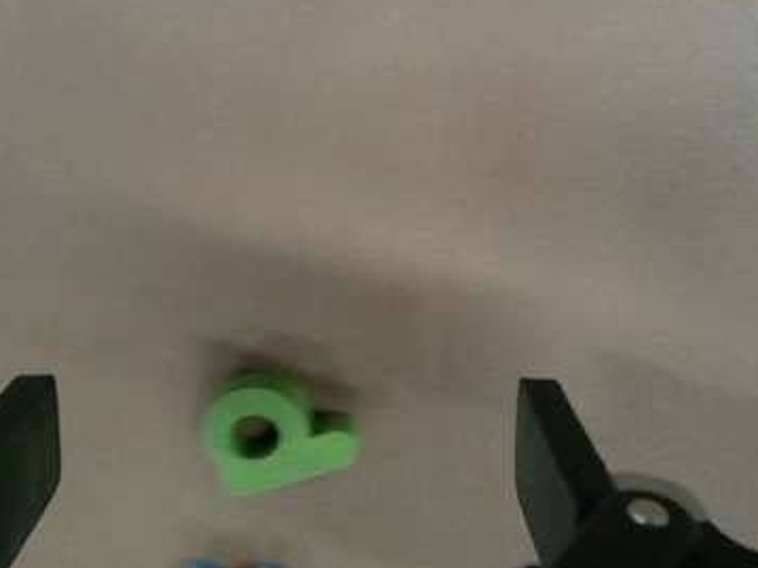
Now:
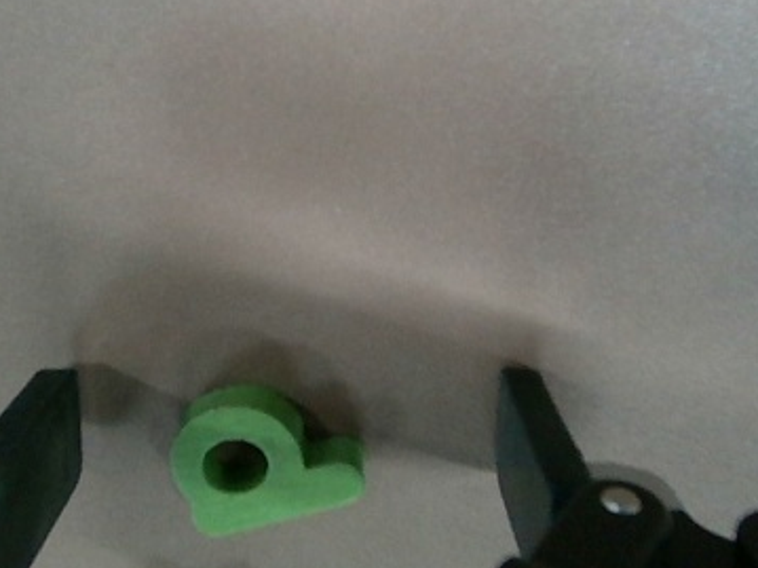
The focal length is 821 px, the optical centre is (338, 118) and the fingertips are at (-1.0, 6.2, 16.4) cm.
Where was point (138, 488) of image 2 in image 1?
[173, 456]
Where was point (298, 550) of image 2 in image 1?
[312, 509]
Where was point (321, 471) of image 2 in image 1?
[322, 439]
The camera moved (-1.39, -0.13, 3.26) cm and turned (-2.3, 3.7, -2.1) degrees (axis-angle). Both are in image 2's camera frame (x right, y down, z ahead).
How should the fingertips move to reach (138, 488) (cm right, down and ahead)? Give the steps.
Match in image 1: (173, 456)
Lens distortion: small
With the camera's turn undone = (173, 456) rotated by (2.3, -3.7, 2.1) degrees = (108, 416)
Parallax in y = 416 - 488 = -72 px
Pixels from centre = 416 - 118 = 298 px
Depth = (focal length * move down - pixels from centre * move ahead) / parallax = (821 * (-0.13) - 298 * 3.26) / (-72) = (-106.73 - 971.48) / (-72) = -1078.21 / (-72) = 15.0 cm
Right of the camera = (x - centre x) * depth / focal length = (138 - 338) * 15.0 / 821 = -3.7 cm
Down from the camera = (y - centre y) * depth / focal length = (488 - 118) * 15.0 / 821 = 6.8 cm
Offset = (right, down, depth) - fingertips = (-3.7, 6.8, 15.0) - (-1.0, 6.2, 16.4) = (-2.7, 0.6, -1.4) cm
Would closing now pinch that exact spot? maybe
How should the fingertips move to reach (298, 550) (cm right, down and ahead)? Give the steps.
Match in image 1: (312, 509)
Lens distortion: small
With the camera's turn undone = (312, 509) rotated by (2.3, -3.7, 2.1) degrees = (246, 469)
Parallax in y = 469 - 550 = -81 px
Pixels from centre = 469 - 118 = 351 px
Depth = (focal length * move down - pixels from centre * move ahead) / parallax = (821 * (-0.13) - 351 * 3.26) / (-81) = (-106.73 - 1144.26) / (-81) = -1250.99 / (-81) = 15.4 cm
Right of the camera = (x - centre x) * depth / focal length = (298 - 338) * 15.4 / 821 = -0.8 cm
Down from the camera = (y - centre y) * depth / focal length = (550 - 118) * 15.4 / 821 = 8.1 cm
Offset = (right, down, depth) - fingertips = (-0.8, 8.1, 15.4) - (-1.0, 6.2, 16.4) = (0.2, 1.9, -1.0) cm
Would closing now pinch that exact spot? no
